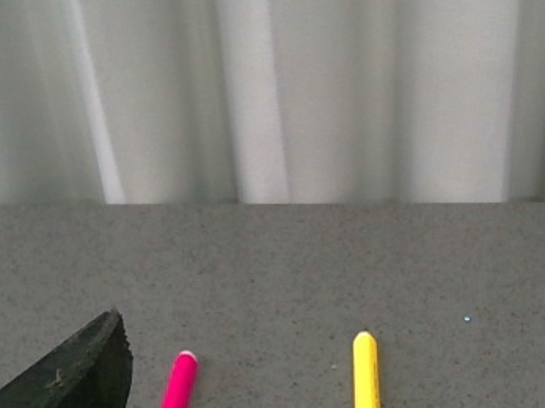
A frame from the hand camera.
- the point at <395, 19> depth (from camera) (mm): 576
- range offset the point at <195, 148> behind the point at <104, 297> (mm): 126
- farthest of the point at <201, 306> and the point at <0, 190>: point at <0, 190>
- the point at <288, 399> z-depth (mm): 429
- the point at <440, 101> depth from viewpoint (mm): 587
